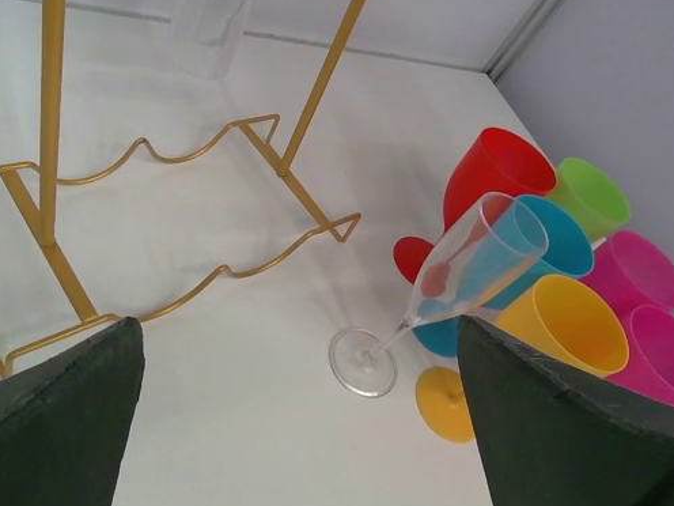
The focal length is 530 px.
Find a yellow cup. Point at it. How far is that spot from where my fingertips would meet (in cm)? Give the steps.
Where the fingertips would meet: pixel (299, 332), depth ≈ 14.9 cm
Yellow cup: pixel (561, 318), depth ≈ 41.9 cm
Forward = object depth − fingertip depth = 41.9 − 14.9 = 27.0 cm
Right of the fingertips ≈ 20.5 cm
Down from the fingertips ≈ 2.3 cm
Distance = √(forward² + right² + down²) = √(27.0² + 20.5² + 2.3²) = 34.0 cm
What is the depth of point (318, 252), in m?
0.55
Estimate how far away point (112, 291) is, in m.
0.43
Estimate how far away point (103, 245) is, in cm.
45.3
